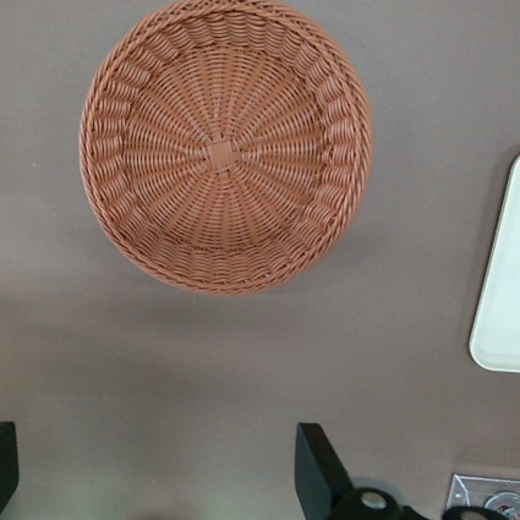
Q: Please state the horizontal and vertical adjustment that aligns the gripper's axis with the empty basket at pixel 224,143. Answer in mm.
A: right by 46mm; up by 137mm
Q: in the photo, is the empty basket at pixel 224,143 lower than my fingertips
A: no
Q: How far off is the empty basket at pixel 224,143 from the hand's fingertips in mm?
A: about 406mm
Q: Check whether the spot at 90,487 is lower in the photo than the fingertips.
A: yes
